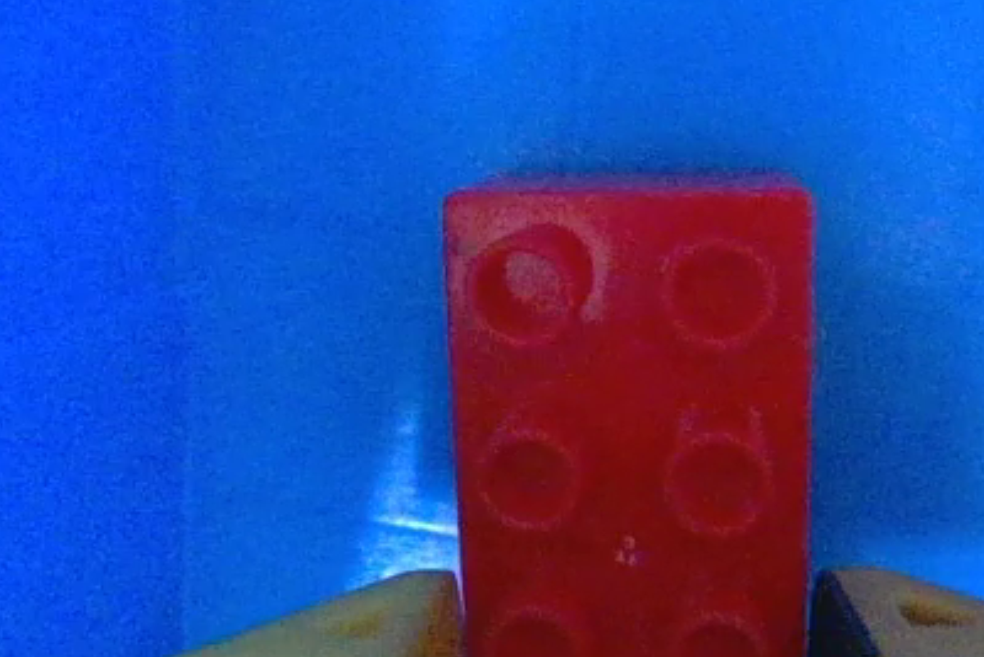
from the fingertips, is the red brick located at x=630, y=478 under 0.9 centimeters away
No
